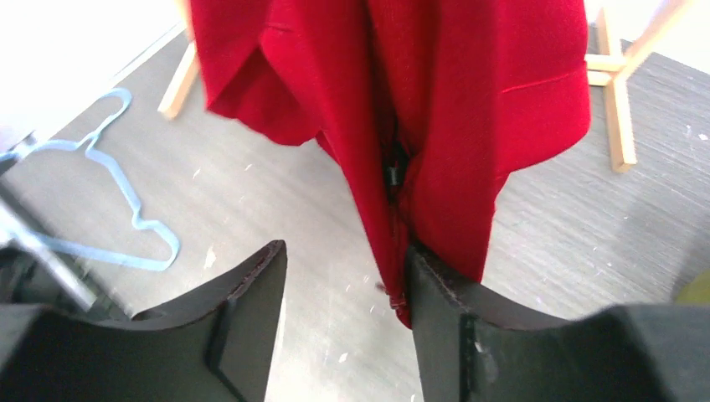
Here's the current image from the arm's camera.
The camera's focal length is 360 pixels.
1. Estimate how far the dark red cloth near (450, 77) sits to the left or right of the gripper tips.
28 millimetres to the right
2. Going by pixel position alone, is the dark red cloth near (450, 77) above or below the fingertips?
above
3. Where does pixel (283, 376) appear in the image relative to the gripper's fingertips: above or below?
below
